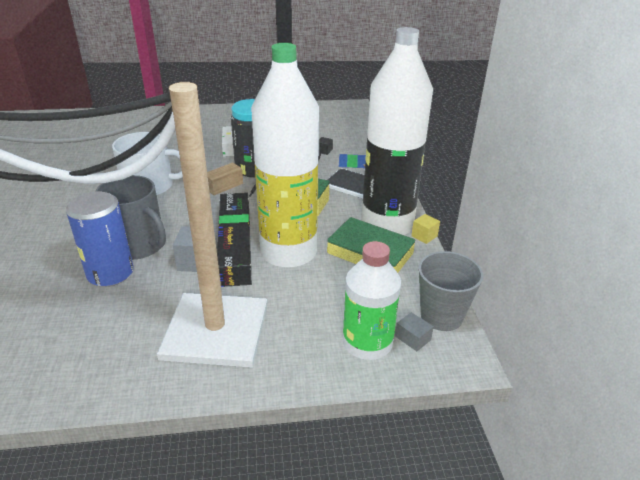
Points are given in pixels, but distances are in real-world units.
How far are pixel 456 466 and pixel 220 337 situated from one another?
39.44 inches

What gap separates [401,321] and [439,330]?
5.9 centimetres

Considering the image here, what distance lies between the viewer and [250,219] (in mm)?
923

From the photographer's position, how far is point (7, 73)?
7.569 feet

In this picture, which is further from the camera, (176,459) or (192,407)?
(176,459)

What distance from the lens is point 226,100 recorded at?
3.380 meters

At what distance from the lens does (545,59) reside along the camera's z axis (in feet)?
3.574

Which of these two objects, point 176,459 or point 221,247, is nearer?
point 221,247

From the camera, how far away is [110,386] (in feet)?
2.101

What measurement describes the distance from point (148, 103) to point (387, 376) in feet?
1.325

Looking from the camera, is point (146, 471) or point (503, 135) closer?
point (503, 135)

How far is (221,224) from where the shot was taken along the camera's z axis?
84.5 centimetres

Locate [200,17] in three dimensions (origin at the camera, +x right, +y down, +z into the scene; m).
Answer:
(-0.816, -1.519, 3.766)

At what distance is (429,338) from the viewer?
701 millimetres

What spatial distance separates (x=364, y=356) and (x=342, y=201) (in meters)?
0.364

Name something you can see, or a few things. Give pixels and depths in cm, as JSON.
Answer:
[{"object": "cup", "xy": [450, 276], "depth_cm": 74.1}, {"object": "block", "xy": [224, 178], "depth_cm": 98.1}]

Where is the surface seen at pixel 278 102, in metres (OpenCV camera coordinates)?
(-0.051, -0.170, 0.682)

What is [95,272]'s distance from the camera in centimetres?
76.1
